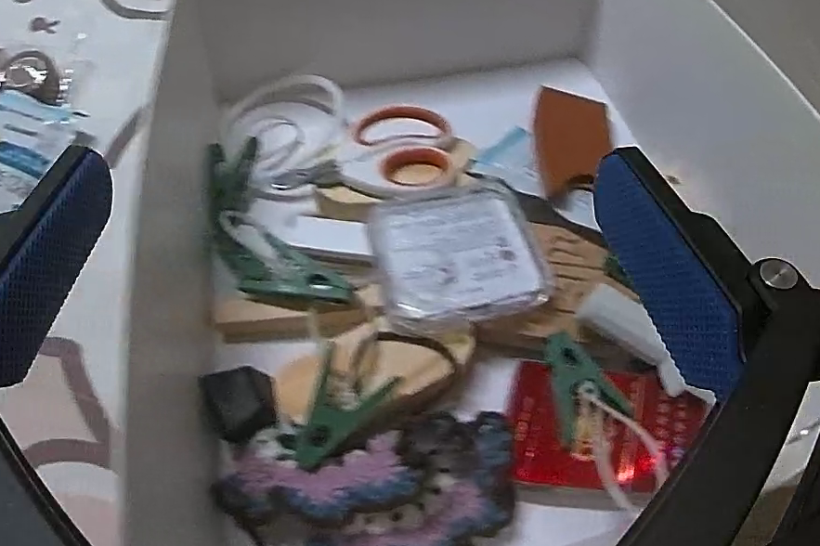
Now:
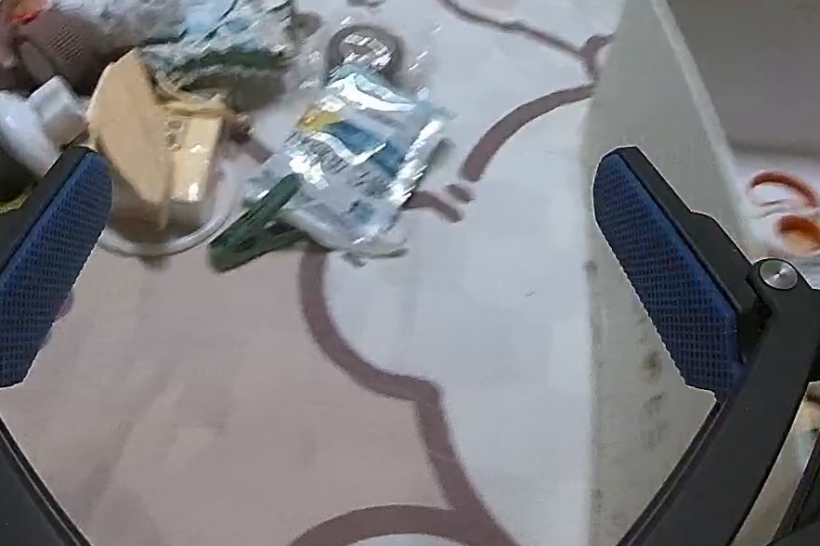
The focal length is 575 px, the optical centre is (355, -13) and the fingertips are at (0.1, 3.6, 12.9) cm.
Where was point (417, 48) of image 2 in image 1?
[65, 62]
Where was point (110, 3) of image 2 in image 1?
out of view
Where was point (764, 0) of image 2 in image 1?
out of view
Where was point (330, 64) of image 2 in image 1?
[0, 93]
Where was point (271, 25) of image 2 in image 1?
out of view
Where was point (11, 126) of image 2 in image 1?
out of view
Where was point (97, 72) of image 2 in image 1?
out of view
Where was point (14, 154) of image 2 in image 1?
out of view
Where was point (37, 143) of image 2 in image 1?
out of view
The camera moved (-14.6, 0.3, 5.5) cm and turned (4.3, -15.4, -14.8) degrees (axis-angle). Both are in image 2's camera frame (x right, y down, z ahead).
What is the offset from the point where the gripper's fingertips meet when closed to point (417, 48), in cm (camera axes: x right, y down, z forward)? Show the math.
Same point in image 1: (65, 62)
Lens distortion: too large to triangulate
Estimated depth: about 34.0 cm
Right of the camera = (x - centre x) * depth / focal length = (417 - 355) * 34.0 / 575 = 3.7 cm
Down from the camera = (y - centre y) * depth / focal length = (48 - (-13)) * 34.0 / 575 = 3.6 cm
From the fingertips = (right, down, depth) - fingertips = (3.7, 3.6, 34.0) - (0.1, 3.6, 12.9) = (3.6, 0.0, 21.1) cm
Between the fingers? no
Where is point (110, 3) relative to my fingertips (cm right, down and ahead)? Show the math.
Same point in image 1: out of view, so can't triangulate
Estimated depth: about 28.5 cm
Right of the camera: about -13.0 cm
Down from the camera: about 0.8 cm
From the fingertips = (right, down, depth) - fingertips = (-13.0, 0.8, 28.5) - (0.1, 3.6, 12.9) = (-13.1, -2.8, 15.6) cm
Between the fingers? no
